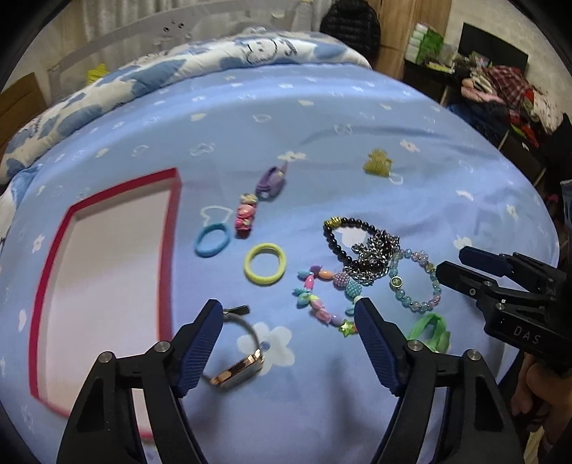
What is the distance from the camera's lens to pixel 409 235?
0.711 ft

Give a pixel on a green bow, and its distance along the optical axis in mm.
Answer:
(428,329), 155 mm

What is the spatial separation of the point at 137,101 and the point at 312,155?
718mm

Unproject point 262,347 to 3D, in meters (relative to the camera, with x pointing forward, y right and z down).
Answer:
(0.150, -0.020, 0.076)

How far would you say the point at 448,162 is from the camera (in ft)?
1.096

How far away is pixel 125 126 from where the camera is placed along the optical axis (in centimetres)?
38.8

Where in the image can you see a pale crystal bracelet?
[417,282]

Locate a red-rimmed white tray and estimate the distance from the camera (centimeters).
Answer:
(168, 229), 18.5 centimeters

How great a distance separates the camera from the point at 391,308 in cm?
17.1

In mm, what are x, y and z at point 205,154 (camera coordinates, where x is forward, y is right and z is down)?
(295, -127, -135)

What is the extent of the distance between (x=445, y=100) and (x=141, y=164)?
198.2cm

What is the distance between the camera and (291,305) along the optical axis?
171 mm

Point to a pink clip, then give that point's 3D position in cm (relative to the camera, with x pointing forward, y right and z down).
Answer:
(244, 215), at (21.6, -4.5, -2.9)

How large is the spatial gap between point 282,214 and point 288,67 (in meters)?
0.855

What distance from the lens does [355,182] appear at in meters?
0.269

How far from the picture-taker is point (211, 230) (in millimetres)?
215

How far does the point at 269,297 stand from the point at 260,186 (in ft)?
0.438

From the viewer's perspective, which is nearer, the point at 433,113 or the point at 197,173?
the point at 197,173

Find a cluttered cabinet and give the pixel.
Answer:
(500, 90)

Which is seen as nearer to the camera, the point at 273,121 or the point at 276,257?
the point at 276,257

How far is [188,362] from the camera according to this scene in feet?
0.223

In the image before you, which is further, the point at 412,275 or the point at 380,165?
the point at 380,165

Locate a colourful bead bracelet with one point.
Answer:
[321, 296]
